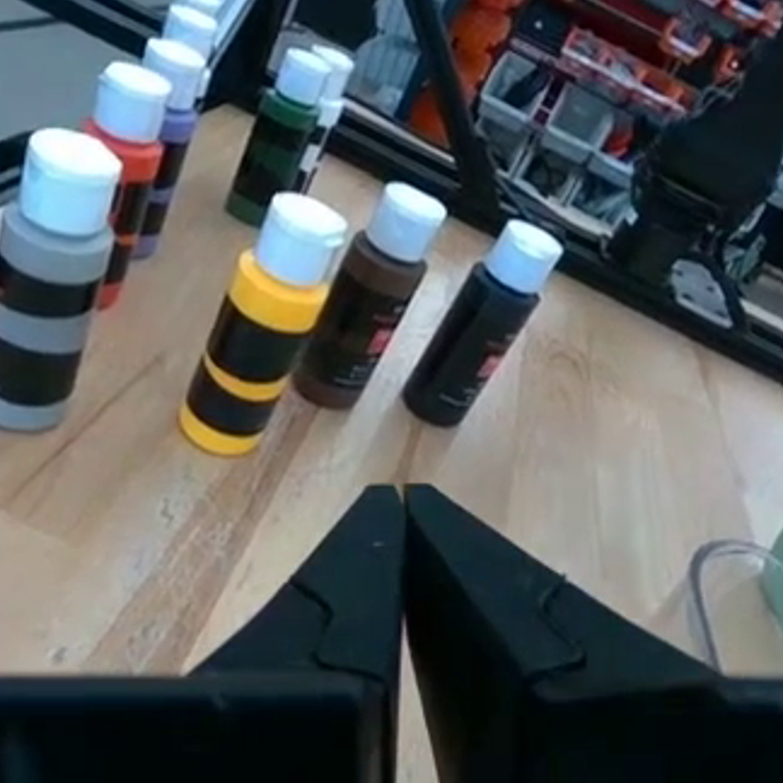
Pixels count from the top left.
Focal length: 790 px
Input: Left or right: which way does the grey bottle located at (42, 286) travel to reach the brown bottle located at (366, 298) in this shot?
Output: right
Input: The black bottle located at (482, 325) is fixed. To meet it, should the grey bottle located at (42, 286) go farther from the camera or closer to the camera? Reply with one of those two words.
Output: farther
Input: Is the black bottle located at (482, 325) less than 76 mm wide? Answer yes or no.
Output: Yes
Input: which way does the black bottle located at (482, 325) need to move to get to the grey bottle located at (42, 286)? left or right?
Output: left
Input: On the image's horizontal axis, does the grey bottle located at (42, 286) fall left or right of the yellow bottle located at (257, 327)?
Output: left
